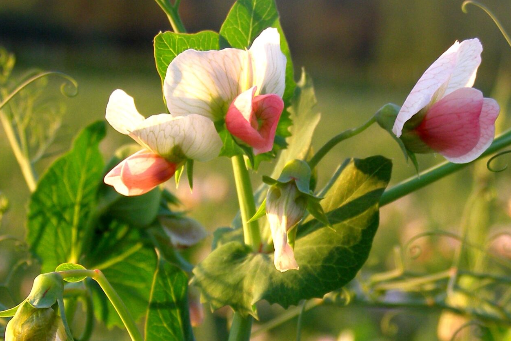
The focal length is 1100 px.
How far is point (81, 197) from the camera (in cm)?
28.0
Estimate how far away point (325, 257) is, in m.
0.23
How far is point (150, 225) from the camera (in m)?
0.28
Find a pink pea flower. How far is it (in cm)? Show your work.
Position in the image: (232, 88)
Edges: (165, 78), (281, 95)
Size in pixels = √((281 − 165)² + (95 − 78)²) = 117 px
Physical size ≈ 2.3 cm
Depth = focal length × physical size / size in pixels = 1100 × 2.3 / 117 = 21.6 cm
